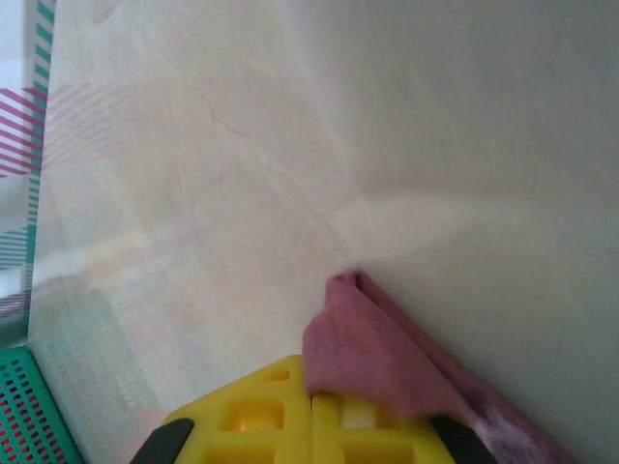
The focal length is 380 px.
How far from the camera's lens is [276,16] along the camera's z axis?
7.0 centimetres

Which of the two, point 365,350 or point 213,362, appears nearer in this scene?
point 365,350

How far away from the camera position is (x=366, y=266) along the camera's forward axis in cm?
7.4

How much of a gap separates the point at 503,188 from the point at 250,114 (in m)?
0.053

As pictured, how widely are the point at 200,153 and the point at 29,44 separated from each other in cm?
14.9

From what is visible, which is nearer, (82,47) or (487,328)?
(487,328)

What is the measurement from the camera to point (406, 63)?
0.057 metres

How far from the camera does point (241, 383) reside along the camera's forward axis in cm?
7.5

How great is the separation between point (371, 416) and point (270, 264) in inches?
1.64

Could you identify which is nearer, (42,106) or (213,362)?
(213,362)

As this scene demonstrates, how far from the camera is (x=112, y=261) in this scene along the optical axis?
0.574 ft

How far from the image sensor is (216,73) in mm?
86

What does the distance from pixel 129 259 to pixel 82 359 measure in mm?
190

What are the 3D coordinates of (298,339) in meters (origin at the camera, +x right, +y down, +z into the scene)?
(-0.002, 0.027, 0.097)

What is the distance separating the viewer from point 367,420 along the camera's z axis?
0.070m

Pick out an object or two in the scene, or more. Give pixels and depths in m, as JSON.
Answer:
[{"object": "maroon fabric", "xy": [372, 348], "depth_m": 0.074}]

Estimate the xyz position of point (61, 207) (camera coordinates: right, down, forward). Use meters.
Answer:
(-0.132, -0.014, 0.204)

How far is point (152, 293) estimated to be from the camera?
0.154 m
